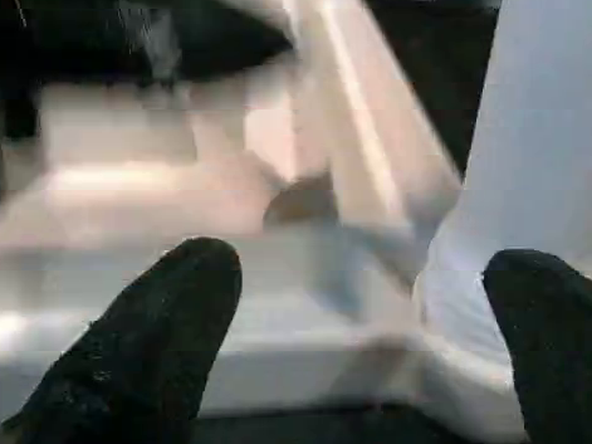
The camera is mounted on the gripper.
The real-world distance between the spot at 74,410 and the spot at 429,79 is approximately 33.9 cm.
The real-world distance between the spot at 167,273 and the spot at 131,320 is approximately 1.3 cm.
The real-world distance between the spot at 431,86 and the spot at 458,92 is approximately 1.9 cm.
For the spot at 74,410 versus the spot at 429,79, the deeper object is the spot at 429,79.
